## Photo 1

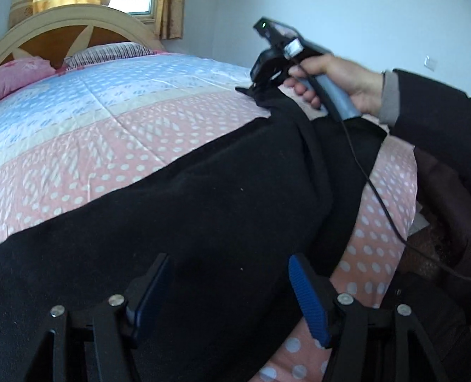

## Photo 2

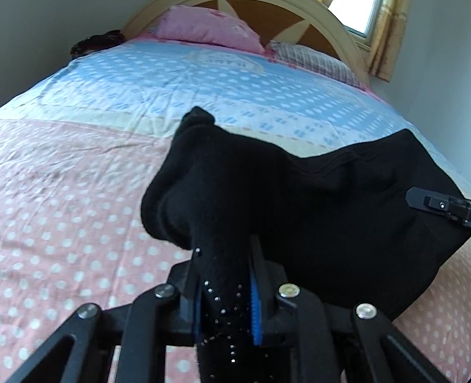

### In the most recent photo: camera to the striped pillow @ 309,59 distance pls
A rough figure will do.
138cm.

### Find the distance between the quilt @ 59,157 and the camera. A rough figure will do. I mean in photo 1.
21cm.

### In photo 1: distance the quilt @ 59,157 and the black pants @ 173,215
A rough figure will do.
21cm.

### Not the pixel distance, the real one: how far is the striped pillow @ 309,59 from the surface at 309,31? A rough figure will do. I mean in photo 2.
37cm.

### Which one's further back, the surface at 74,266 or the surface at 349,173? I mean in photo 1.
The surface at 349,173.

